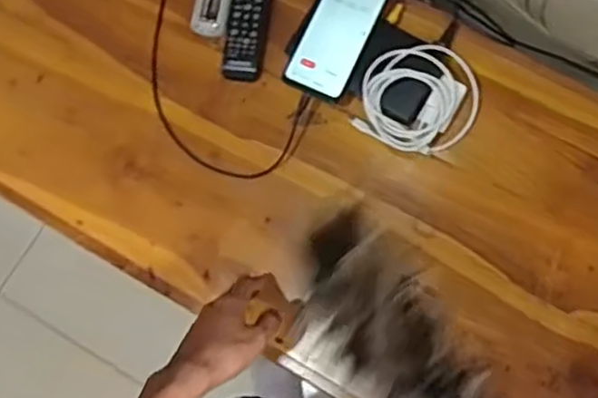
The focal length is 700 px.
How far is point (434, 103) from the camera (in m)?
0.790
